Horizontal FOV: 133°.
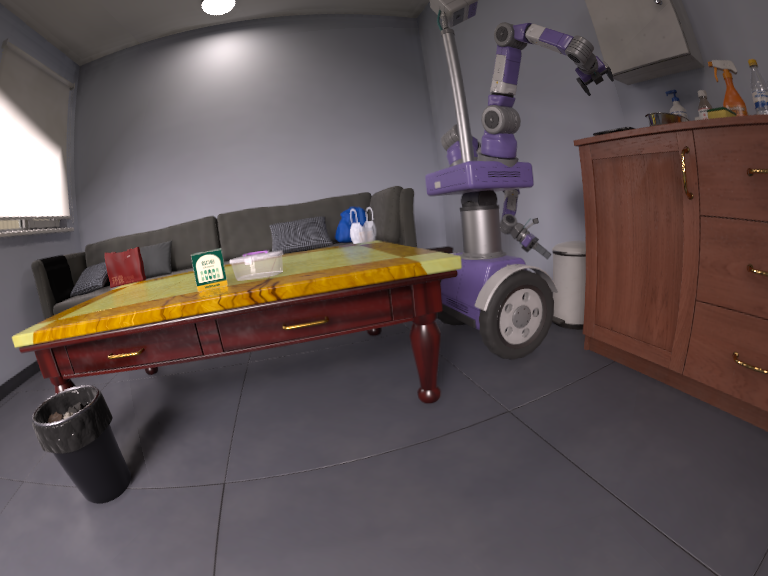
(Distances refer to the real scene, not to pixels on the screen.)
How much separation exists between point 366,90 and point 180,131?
1.66m

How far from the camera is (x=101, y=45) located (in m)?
1.59

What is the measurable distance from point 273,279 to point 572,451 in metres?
0.87

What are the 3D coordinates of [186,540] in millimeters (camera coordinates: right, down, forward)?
(-422, 539, 473)

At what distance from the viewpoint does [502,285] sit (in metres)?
1.08

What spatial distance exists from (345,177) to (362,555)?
8.717 feet

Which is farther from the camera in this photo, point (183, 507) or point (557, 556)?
point (183, 507)

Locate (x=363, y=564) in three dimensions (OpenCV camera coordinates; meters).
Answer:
(-0.037, 0.499, 0.452)

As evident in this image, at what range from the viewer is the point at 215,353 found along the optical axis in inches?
30.03

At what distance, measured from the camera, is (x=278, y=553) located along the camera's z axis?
47.4 centimetres

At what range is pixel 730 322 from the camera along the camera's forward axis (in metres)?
0.53

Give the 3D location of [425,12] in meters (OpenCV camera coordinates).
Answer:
(0.393, -2.607, 2.364)

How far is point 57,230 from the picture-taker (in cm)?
167.2

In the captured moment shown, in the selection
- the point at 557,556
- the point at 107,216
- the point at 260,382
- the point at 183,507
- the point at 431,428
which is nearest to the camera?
the point at 557,556

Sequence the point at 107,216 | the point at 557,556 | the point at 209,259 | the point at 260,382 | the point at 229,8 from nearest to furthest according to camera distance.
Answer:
the point at 557,556
the point at 209,259
the point at 260,382
the point at 229,8
the point at 107,216

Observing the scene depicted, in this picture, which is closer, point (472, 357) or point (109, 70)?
point (472, 357)

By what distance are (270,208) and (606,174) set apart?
211.5 cm

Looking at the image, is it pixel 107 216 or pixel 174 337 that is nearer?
pixel 174 337

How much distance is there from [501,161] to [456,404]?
83.6cm

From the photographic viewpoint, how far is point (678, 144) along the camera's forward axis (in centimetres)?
59.5

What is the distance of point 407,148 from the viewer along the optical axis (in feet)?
9.17

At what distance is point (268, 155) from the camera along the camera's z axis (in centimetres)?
247.6

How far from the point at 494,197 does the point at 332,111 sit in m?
1.97
